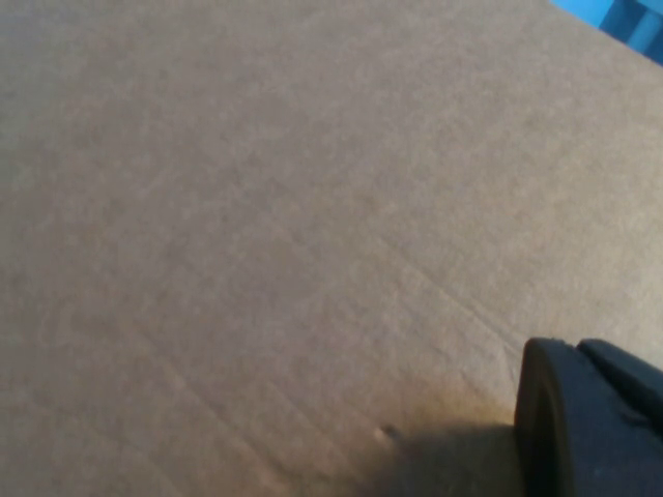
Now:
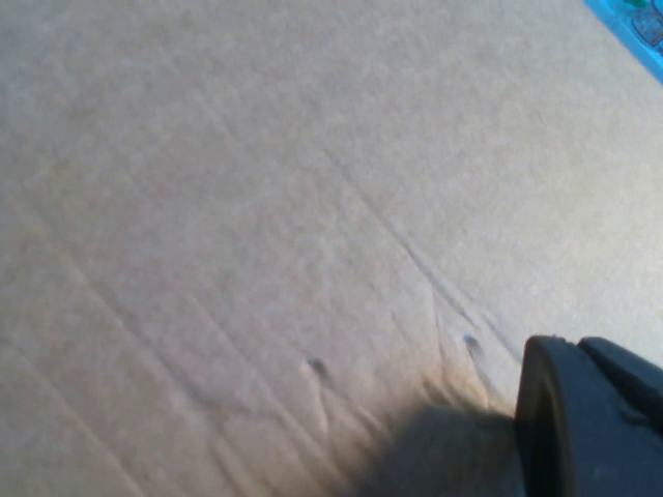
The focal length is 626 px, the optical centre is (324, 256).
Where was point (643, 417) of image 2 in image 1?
on the gripper
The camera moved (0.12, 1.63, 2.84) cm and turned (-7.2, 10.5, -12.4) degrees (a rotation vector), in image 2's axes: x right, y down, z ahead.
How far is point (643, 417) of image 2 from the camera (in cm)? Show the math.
Match in image 1: it moves with the camera, so can't triangulate
Depth by eye ~ 8.7 cm
